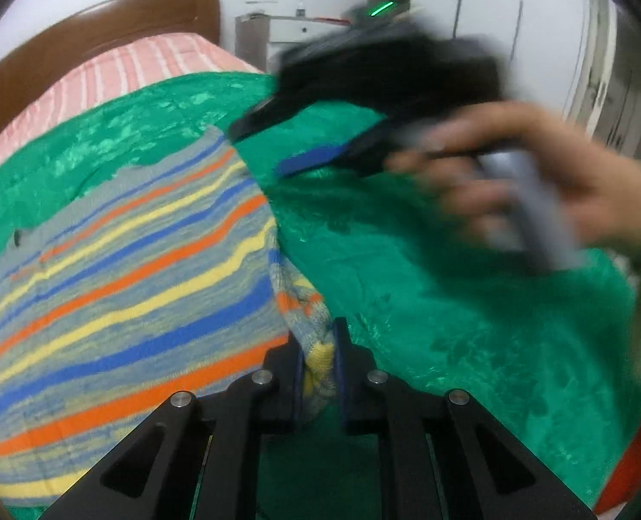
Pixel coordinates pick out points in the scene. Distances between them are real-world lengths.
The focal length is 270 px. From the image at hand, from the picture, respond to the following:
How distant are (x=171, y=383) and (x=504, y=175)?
19.3cm

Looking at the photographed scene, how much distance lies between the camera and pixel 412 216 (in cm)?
20.8

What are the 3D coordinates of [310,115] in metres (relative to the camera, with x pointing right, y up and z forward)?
(-0.013, 0.200, 0.331)

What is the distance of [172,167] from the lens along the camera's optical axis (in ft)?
0.73

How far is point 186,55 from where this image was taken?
84.0 cm

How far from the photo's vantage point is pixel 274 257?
14.8 centimetres

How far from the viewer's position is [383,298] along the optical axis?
161 mm

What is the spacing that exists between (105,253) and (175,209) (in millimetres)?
67

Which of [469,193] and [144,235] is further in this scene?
[144,235]

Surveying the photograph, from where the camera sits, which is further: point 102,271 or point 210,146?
point 210,146

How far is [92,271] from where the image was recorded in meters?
0.14

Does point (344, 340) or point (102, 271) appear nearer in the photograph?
point (344, 340)

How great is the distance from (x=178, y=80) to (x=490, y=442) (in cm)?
92.2

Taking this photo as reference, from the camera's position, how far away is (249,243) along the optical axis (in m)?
0.16

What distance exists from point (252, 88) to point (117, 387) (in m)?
0.57

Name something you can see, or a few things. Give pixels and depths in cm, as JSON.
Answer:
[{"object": "green bedspread", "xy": [448, 317], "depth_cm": 15.5}, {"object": "striped sweater", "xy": [117, 274], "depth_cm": 14.2}]

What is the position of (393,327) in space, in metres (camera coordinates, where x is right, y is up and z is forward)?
(0.042, -0.039, 0.147)

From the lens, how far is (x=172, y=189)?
0.653ft
